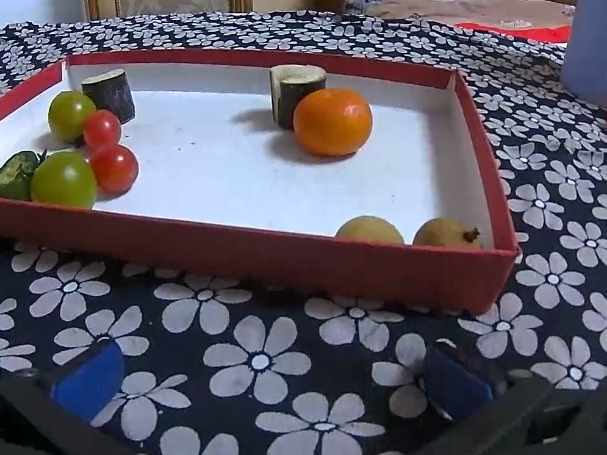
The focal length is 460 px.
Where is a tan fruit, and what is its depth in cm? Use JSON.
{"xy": [363, 228], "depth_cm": 17.3}
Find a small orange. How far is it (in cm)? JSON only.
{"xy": [333, 121], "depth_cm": 24.0}
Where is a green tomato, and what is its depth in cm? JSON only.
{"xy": [65, 181], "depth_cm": 20.3}
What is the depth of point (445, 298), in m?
0.167
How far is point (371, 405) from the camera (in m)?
0.138
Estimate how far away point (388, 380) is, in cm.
14.6
